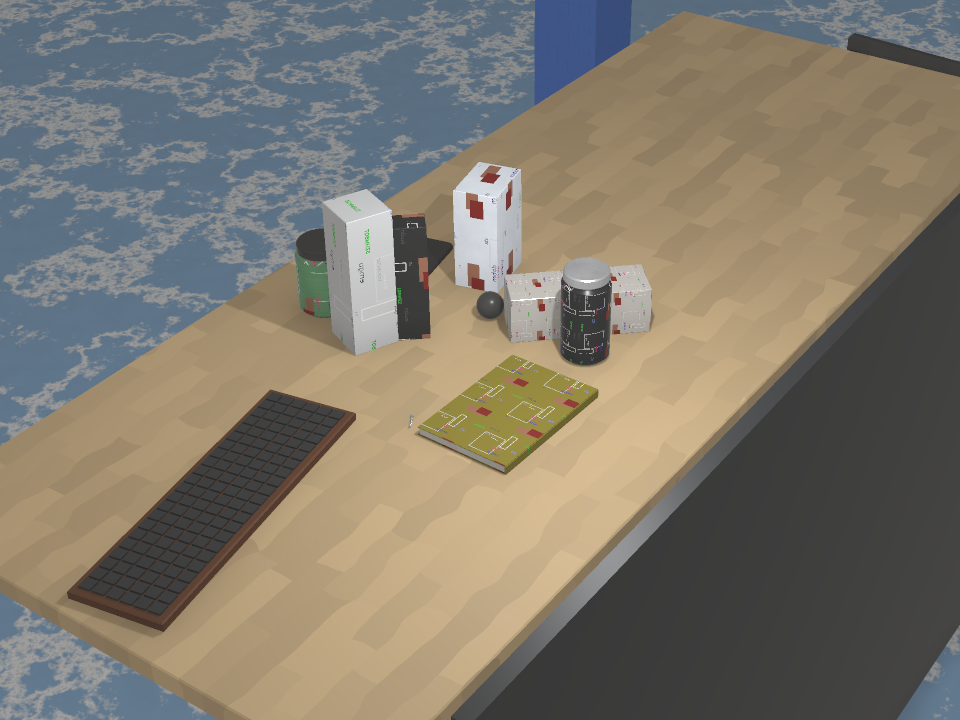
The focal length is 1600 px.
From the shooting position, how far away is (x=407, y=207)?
2557 mm

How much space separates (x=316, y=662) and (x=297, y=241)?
0.732 m

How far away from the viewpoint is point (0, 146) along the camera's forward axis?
15.873ft

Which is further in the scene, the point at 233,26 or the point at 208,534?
the point at 233,26

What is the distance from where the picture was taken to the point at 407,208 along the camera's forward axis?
255.4cm

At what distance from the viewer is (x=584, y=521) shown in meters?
1.905

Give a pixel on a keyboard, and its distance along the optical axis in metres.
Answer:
[211, 511], 1.904 metres

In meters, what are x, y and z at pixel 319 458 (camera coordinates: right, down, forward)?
(-0.202, 0.124, 2.008)

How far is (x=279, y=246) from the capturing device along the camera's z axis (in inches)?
169.68

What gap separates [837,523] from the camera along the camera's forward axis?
2.148 m

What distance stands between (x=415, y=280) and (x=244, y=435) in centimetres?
33.1

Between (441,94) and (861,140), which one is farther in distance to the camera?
(441,94)

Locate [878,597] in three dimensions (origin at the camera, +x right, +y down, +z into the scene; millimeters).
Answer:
(616, 367, 2466)

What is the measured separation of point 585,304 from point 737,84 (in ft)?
3.203

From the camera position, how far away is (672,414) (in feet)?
6.827

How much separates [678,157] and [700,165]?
0.045 meters

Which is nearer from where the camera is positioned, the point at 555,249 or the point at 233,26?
the point at 555,249

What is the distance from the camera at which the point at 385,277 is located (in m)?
2.166
